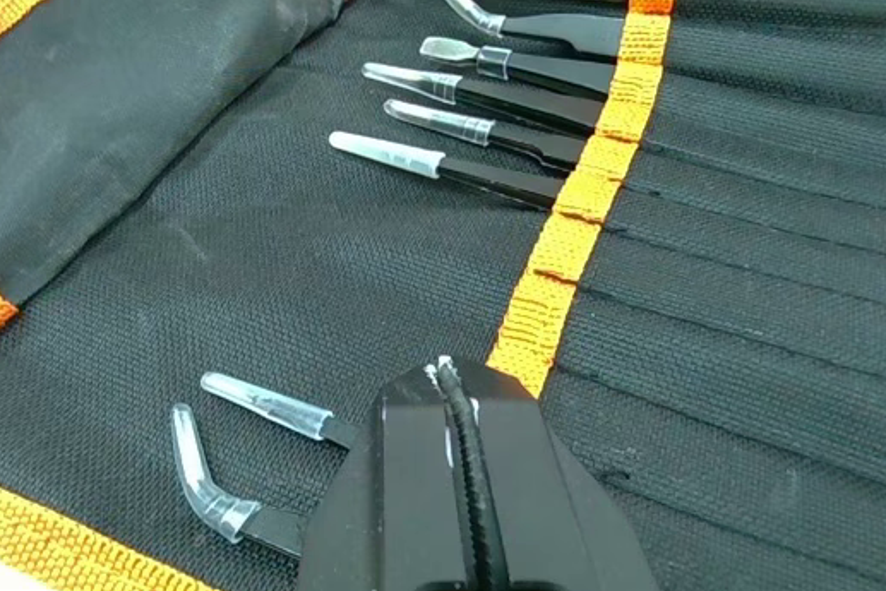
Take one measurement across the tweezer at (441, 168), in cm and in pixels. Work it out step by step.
Real span: about 5.0 cm
Endpoints: (332, 143), (555, 195)
Span in pixels = sqrt((555 - 332)^2 + (195 - 143)^2) = 229 px
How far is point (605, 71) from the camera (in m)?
0.154
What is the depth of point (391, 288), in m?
0.122
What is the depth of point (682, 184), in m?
0.131
